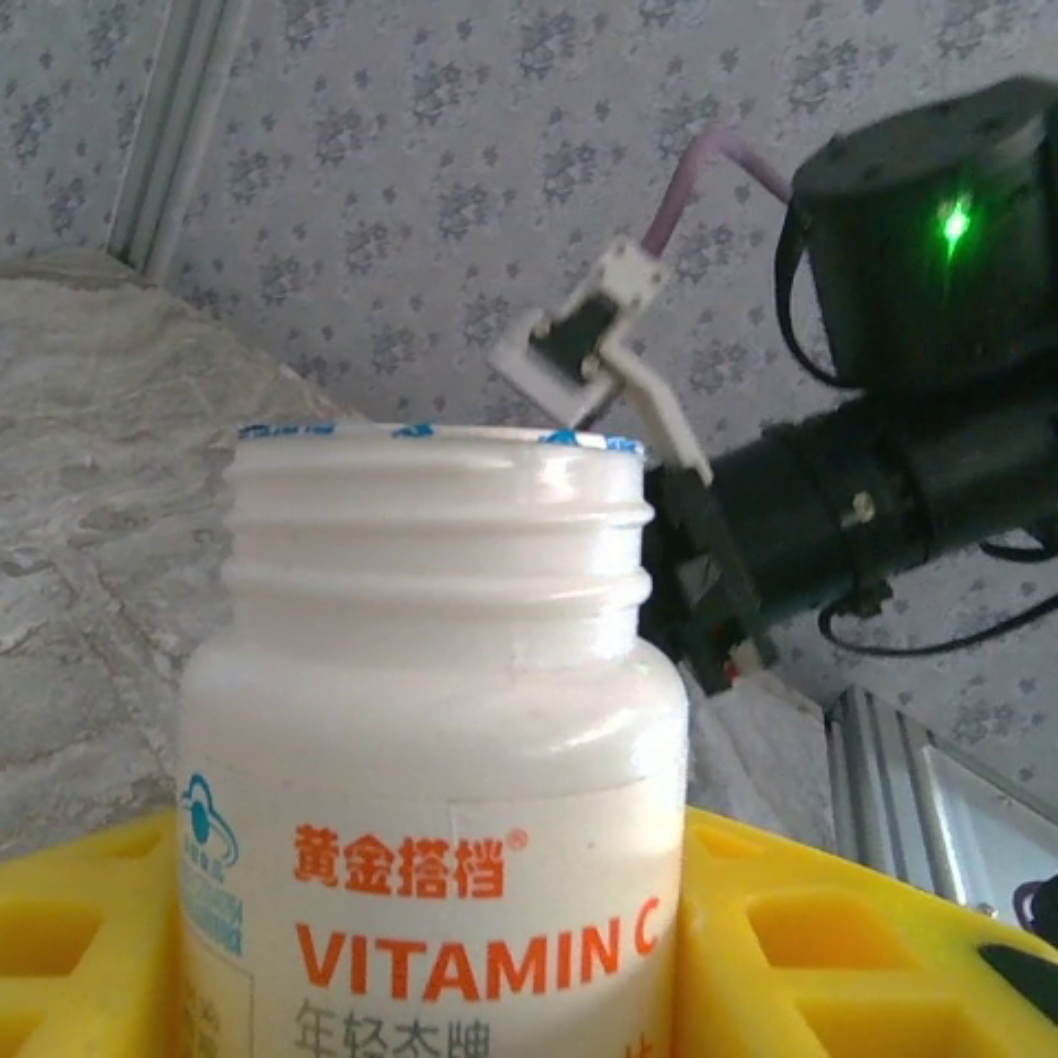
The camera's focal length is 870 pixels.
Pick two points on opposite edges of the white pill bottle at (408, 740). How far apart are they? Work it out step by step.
Actual size ≈ 4.0 cm
Endpoints: (179, 740), (686, 740)
Size in pixels = 686 − 179 = 507 px
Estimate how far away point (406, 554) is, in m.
0.06
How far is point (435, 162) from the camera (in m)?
0.67
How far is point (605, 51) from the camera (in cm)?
59.7
